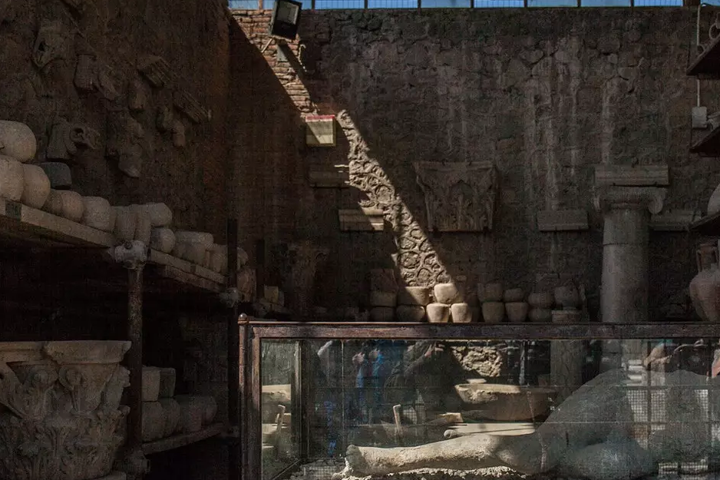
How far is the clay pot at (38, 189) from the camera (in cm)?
338.9
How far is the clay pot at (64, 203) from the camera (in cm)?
374.6
